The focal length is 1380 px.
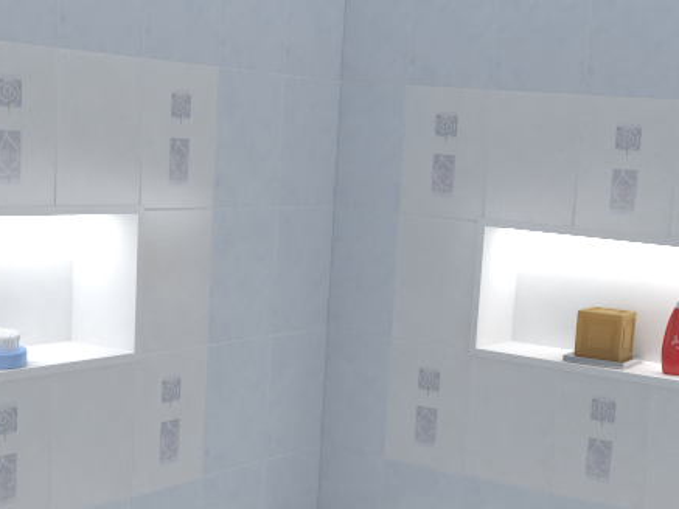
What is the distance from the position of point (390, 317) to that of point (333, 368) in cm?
24

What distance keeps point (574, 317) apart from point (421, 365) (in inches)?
16.6

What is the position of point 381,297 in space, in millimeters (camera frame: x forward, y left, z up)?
(3709, -113, -115)

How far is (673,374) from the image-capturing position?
330 cm

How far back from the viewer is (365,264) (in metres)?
3.73

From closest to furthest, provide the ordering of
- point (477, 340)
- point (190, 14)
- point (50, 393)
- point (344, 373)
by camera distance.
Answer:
point (50, 393) → point (190, 14) → point (477, 340) → point (344, 373)

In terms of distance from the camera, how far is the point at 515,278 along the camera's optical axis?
368 cm

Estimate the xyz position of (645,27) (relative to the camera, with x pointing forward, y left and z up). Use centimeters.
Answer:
(325, -72, 53)

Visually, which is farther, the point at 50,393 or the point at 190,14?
the point at 190,14

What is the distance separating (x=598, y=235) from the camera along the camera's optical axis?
333 cm

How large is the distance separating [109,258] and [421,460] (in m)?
1.02

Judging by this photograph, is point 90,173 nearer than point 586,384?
Yes

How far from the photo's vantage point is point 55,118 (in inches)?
116

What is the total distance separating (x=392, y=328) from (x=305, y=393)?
0.30m

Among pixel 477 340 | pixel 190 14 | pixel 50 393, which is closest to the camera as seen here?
pixel 50 393

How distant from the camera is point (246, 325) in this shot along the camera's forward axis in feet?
11.5

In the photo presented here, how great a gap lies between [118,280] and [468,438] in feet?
3.31

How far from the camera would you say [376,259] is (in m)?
3.71

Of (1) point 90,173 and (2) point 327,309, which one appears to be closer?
(1) point 90,173

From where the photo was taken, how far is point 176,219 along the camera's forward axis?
3.27 meters

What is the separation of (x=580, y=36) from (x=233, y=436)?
51.9 inches

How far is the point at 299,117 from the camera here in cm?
362

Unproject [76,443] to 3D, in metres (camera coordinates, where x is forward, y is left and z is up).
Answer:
(3.07, 0.58, -0.42)
